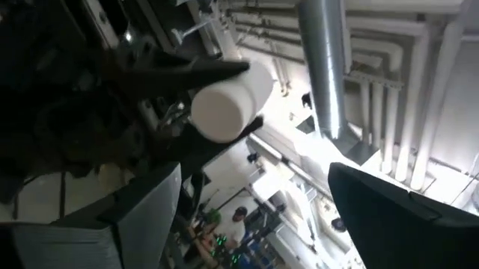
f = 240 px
As viewed from the wrist camera, by how much is the held bottle @ 224,108 above or below the gripper's line? A rough figure will do.
up: 18mm
Does the end effector have to travel left to line up with the held bottle @ 224,108?
(A) No (B) Yes
B
how far till the fingertips are even with the held bottle @ 224,108
(A) 28mm (B) 74mm (C) 45mm
C
